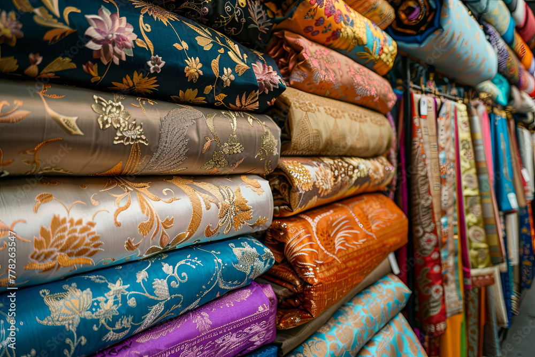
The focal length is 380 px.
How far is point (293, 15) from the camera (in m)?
0.941
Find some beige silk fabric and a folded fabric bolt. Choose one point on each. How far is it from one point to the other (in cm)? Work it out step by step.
Beige silk fabric: pixel (325, 181), depth: about 99.4 cm
Folded fabric bolt: pixel (330, 252), depth: about 95.9 cm
Gap in the image plane: about 18.2 cm
Depth gap = 99.4 - 95.9 = 3.5 cm
Total distance = sqrt(gap in the image plane^2 + depth gap^2) = sqrt(18.2^2 + 3.5^2) = 18.5 cm
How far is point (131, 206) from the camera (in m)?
0.645
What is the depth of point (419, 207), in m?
1.440
